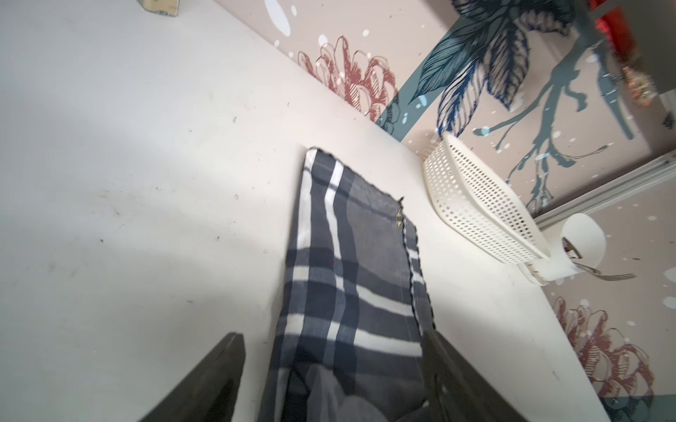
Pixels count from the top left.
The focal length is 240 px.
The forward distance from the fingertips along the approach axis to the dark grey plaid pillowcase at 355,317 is 3.9 inches.
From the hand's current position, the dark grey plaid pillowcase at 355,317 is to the right.
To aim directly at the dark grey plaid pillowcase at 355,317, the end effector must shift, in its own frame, down.
